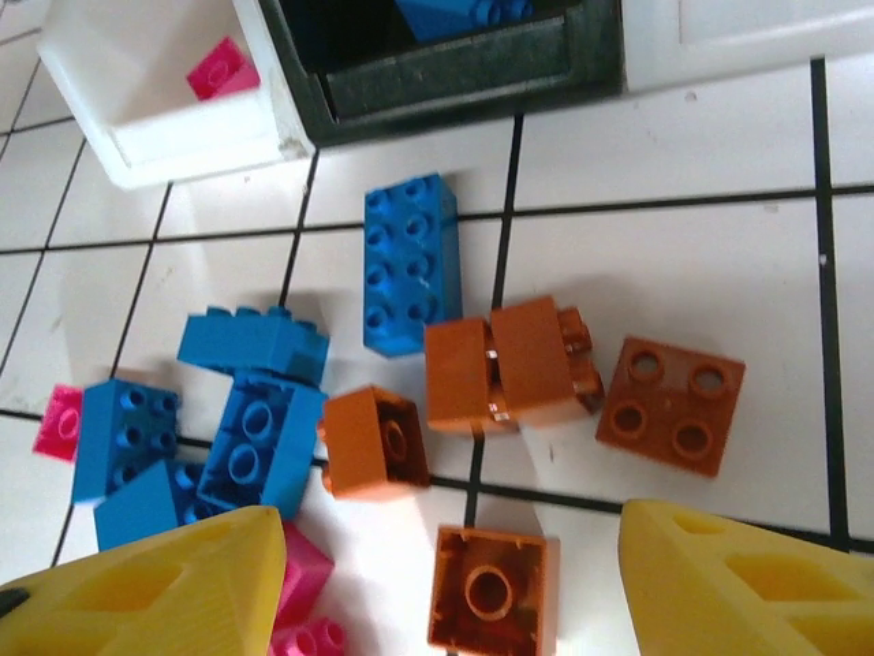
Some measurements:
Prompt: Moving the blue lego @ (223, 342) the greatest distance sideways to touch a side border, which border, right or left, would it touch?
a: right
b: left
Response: a

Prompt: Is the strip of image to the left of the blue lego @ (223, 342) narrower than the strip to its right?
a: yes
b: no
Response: a

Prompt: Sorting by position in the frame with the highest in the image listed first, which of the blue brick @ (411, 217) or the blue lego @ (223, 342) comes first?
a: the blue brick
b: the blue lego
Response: a

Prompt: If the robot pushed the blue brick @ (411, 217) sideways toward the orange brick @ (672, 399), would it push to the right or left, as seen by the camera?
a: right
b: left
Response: a

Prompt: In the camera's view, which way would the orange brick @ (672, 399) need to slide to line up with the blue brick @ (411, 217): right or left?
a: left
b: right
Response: a

